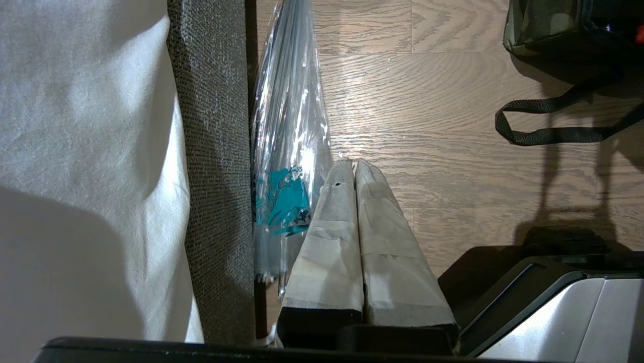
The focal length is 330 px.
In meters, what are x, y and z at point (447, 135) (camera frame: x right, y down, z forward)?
(0.211, -0.087, 0.543)

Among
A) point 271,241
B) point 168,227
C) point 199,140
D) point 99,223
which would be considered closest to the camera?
point 99,223

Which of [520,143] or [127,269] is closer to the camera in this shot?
[127,269]

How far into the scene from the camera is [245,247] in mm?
407

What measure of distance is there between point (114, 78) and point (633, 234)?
0.739 metres

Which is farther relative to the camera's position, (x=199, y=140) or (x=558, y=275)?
(x=558, y=275)

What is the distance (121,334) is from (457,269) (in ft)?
1.692

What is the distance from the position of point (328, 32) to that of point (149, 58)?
15.94 inches

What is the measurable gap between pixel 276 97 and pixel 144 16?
12.15 inches

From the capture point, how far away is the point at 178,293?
0.223m

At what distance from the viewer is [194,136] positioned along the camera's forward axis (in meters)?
0.269

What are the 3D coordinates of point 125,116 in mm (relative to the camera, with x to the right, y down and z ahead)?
(-107, -39, 177)

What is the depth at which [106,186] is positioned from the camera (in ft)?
0.559

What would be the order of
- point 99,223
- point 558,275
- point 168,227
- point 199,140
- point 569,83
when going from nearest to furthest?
point 99,223 → point 168,227 → point 199,140 → point 558,275 → point 569,83

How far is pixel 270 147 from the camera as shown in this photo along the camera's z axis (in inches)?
19.21

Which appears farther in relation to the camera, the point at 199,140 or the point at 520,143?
the point at 520,143

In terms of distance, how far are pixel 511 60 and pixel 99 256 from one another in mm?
609

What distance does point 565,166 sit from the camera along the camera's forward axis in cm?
53.5

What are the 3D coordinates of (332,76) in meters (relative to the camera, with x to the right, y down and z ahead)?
(0.020, -0.185, 0.548)

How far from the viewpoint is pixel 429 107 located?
54.2 cm

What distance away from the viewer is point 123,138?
17.7 cm

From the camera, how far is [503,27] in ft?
1.727

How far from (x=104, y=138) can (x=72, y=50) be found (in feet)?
0.138
